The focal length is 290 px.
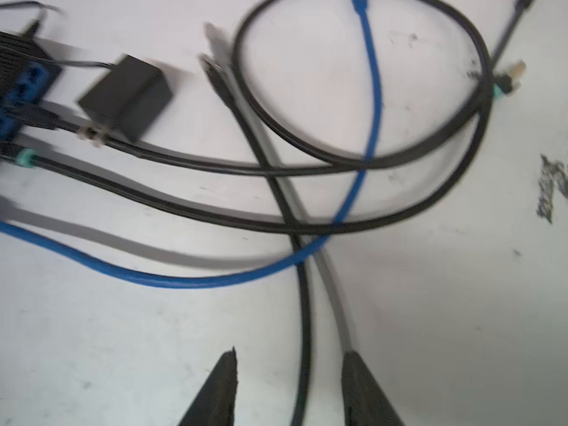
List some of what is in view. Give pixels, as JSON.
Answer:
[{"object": "grey cable", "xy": [339, 318]}, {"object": "blue cable", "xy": [192, 279]}, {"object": "black cable", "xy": [305, 326]}]

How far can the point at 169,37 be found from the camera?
24.3 centimetres

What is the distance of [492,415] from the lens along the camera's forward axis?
0.154 m

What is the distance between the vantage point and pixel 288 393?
0.526 ft

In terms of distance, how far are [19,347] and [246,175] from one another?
16.0cm

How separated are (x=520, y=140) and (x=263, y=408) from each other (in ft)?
0.781

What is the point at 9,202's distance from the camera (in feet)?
0.653

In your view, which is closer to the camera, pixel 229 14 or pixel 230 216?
pixel 230 216

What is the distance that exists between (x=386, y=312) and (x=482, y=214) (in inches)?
3.57

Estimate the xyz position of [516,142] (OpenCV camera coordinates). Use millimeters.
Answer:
(168, -48, 203)

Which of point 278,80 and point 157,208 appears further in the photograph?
point 278,80

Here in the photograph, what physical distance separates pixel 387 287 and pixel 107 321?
0.167 metres

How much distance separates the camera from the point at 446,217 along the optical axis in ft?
0.616

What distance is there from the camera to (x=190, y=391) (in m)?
0.162

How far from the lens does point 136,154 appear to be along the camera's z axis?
0.199 m

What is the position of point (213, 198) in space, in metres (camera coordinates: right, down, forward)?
(-0.047, -0.010, 0.196)

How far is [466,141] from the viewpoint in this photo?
20.4 cm

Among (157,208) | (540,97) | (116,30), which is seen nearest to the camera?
(157,208)
